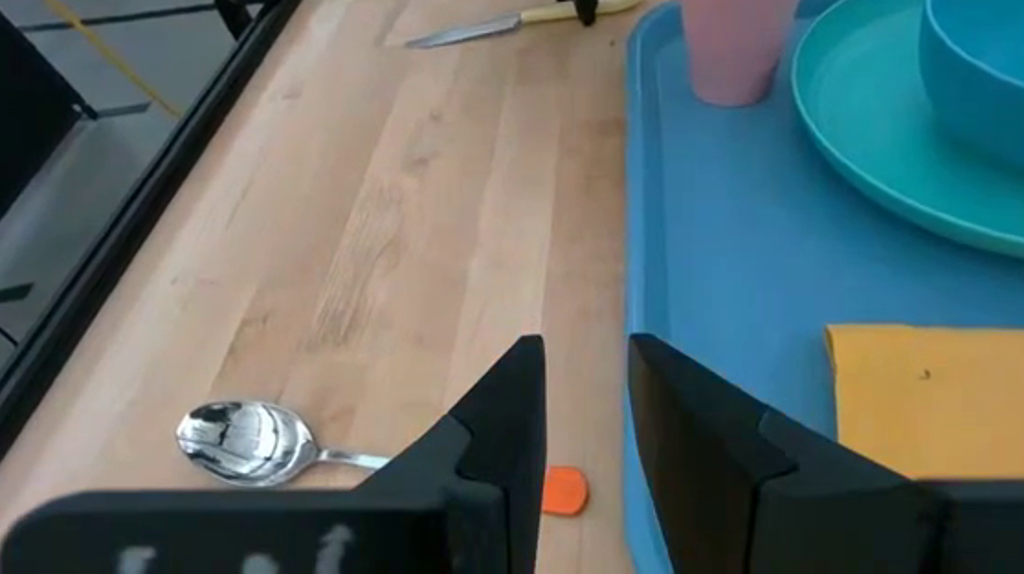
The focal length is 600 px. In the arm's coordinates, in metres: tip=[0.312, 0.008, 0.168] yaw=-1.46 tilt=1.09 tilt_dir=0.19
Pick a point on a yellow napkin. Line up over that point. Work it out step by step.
Yellow napkin: pixel (968, 402)
Spot straight below the gripper: below the image
Error right in the image ≈ 0.156 m
Error up in the image ≈ 0.063 m
Image right, in the arm's axes = (cos(yaw), sin(yaw)) = (cos(-1.46), sin(-1.46)) = (0.111, -0.994)
Image up, in the arm's axes = (-sin(yaw), cos(yaw)) = (0.994, 0.111)
Move = error right · image right + error up · image up = 0.156 · (0.111, -0.994) + 0.063 · (0.994, 0.111) = (0.080, -0.148) m
Target = tip + move = (0.312, 0.008) + (0.080, -0.148) = (0.392, -0.140) m
Length of the move = √(0.080² + (-0.148)²) = 0.168 m
Lined up before the move (within 0.02 m)? 0.168 ≥ 0.02, so no
